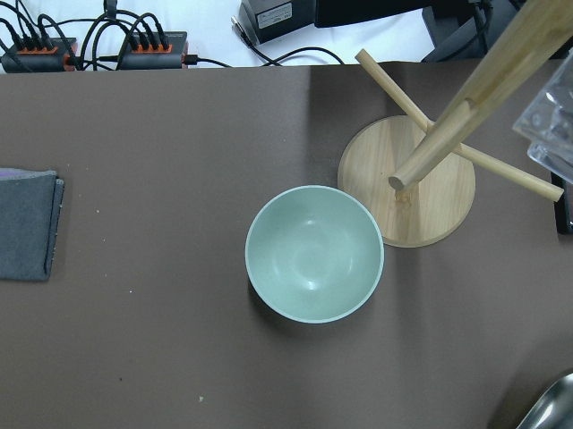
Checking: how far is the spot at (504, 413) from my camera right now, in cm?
42.0 cm
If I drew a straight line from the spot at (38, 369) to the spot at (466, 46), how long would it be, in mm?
652 mm
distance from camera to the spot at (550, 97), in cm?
19.5 cm
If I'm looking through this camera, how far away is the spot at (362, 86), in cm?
49.5 cm
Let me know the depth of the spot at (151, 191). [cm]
48.1 cm
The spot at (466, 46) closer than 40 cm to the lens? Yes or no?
no
